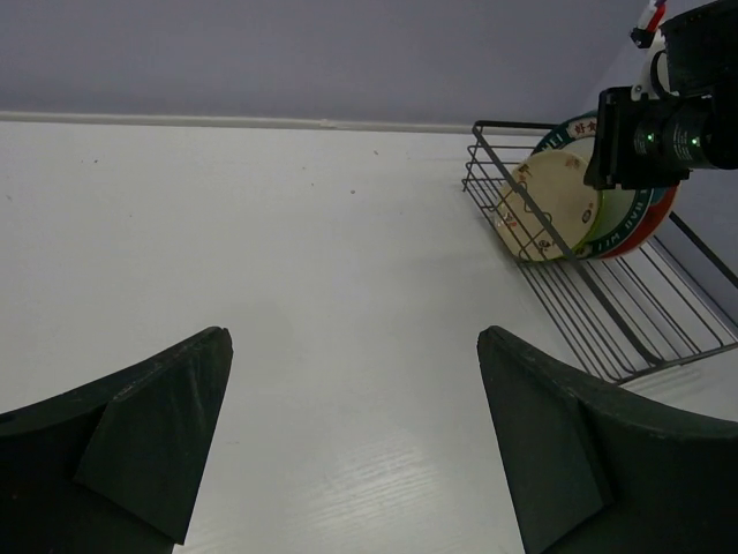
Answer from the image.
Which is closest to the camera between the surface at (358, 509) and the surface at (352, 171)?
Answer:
surface at (358, 509)
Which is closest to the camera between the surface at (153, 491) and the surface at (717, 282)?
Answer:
surface at (153, 491)
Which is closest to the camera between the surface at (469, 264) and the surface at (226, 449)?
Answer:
surface at (226, 449)
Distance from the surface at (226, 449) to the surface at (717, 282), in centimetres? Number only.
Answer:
79.7
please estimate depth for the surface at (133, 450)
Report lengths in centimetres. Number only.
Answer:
8.9
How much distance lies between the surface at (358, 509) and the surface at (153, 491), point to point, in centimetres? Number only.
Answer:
32.4
